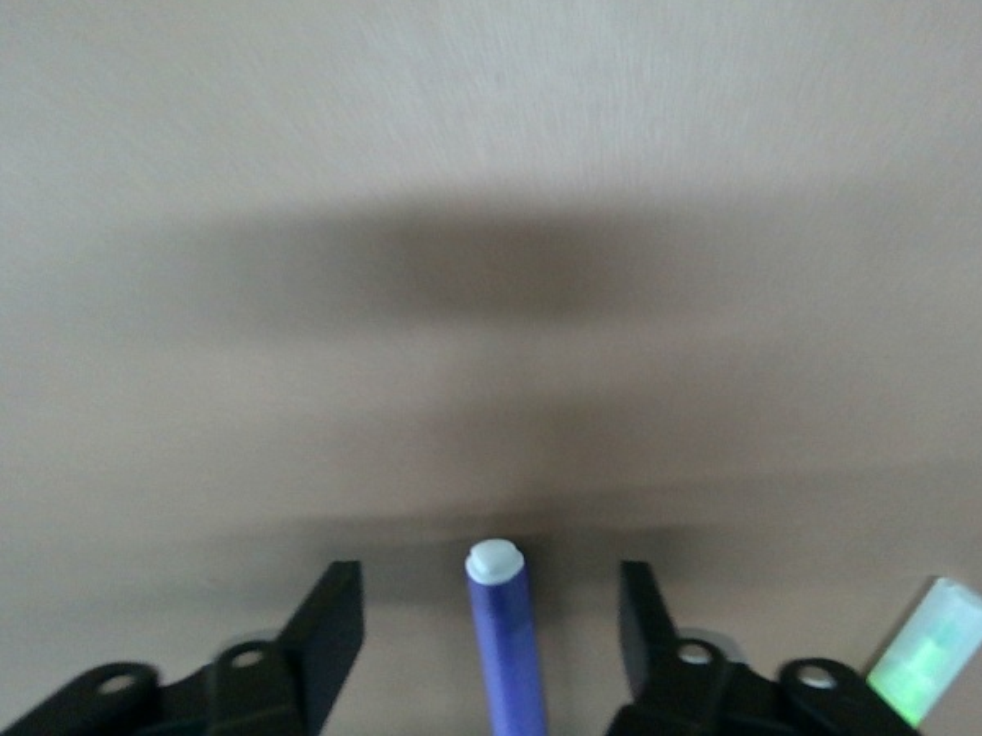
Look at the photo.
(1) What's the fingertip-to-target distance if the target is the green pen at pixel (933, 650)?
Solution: 5 in.
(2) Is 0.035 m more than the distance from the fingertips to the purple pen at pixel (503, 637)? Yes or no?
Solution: yes
